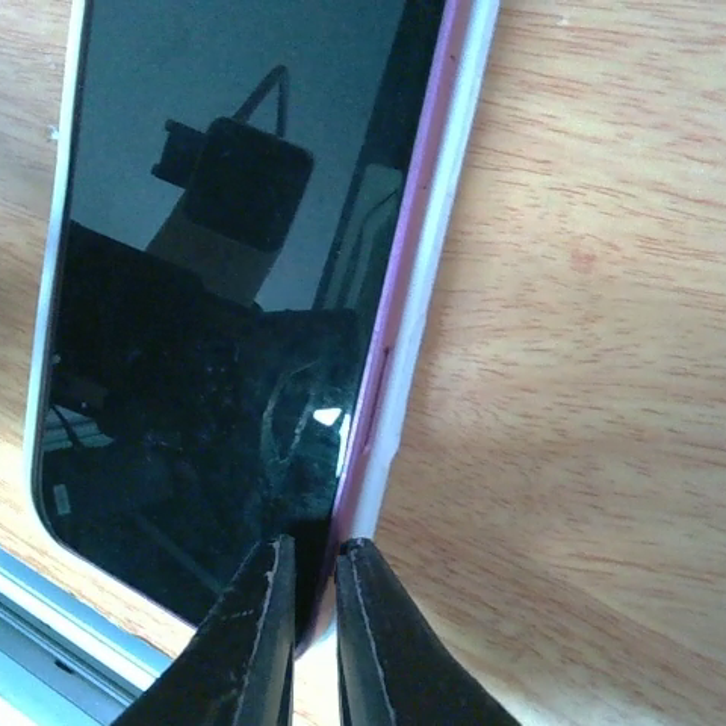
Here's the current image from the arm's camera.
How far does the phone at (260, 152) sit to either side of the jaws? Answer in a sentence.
Measured sideways from the fingers, the position of the phone is 0.4 in to the left.
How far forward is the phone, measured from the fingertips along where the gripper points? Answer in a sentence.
Looking down the gripper's axis, the fingertips are behind the phone by 1.4 in.
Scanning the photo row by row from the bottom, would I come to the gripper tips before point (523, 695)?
No.
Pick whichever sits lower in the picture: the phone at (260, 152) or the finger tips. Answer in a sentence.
The finger tips are lower in the picture.
